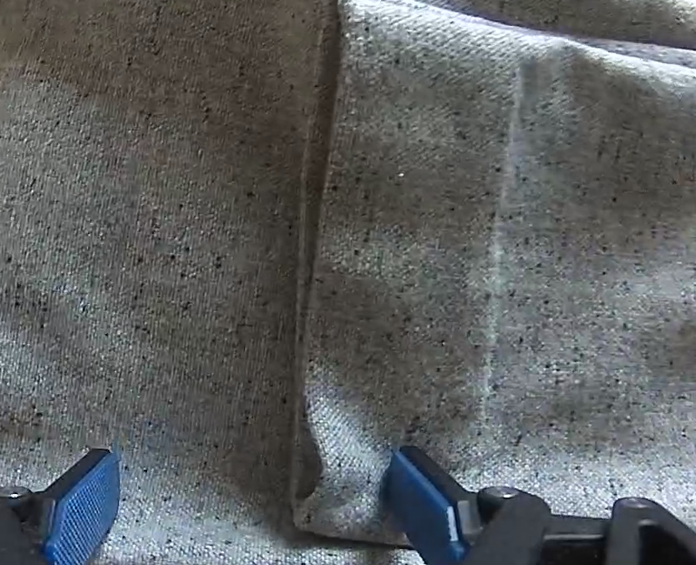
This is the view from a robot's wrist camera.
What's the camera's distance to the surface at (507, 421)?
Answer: 158 mm.
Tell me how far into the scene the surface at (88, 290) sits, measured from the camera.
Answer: 148 mm.
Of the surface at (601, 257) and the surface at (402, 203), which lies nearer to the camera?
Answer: The surface at (402, 203).
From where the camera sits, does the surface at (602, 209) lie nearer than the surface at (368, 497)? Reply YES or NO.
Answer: NO.
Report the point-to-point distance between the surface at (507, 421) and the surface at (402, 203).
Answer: 64 mm.
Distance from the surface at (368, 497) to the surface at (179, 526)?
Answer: 49 mm.
